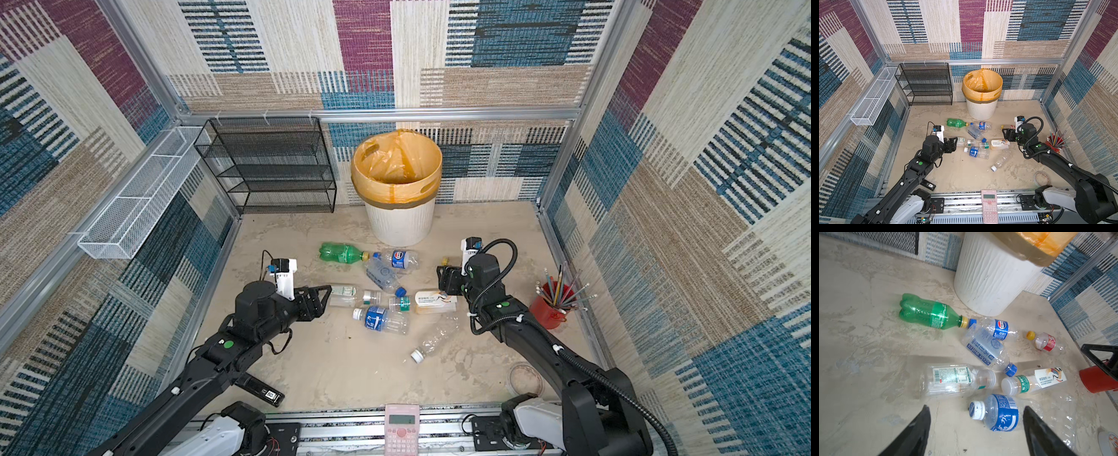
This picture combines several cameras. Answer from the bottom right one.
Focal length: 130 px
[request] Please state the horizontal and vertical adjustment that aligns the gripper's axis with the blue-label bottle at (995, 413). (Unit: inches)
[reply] 1.4 to the right / 5.2 down
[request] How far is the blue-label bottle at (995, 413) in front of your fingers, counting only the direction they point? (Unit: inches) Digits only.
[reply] 3.6
